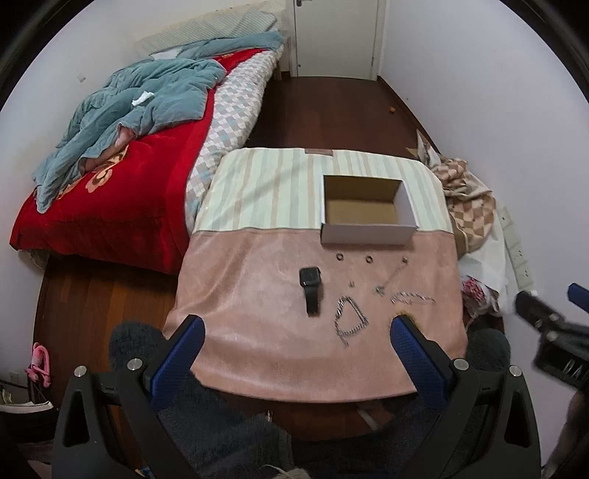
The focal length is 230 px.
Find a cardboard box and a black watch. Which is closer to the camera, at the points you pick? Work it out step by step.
Cardboard box: at (363, 210), depth ≈ 47.4 cm
Black watch: at (309, 276), depth ≈ 36.2 cm
Comparison: 36.2 < 47.4
Closer to the camera: black watch
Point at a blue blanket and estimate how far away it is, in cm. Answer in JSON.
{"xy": [179, 83], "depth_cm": 61.1}
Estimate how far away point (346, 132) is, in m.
1.34
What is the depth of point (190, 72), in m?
0.70
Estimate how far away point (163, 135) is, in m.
0.59
